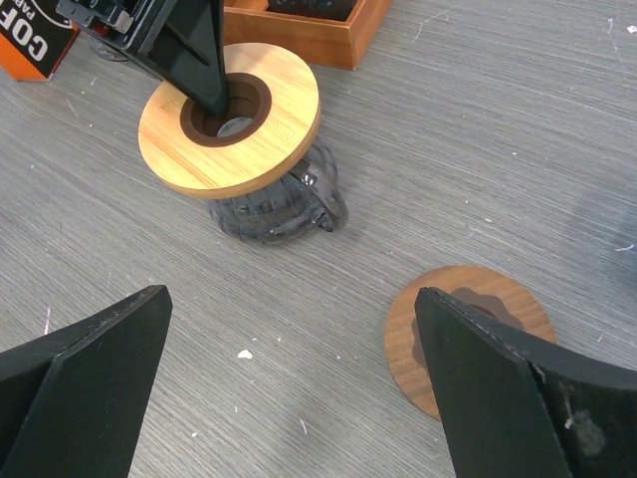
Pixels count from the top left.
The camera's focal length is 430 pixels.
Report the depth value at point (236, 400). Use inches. Around 11.6 inches.
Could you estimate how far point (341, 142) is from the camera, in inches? Point (341, 142) sits about 14.9 inches away.
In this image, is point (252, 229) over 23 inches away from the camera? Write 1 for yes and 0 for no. 0
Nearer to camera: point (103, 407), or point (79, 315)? Pretty sure it's point (103, 407).
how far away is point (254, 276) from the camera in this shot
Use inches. It's about 13.2 inches away.
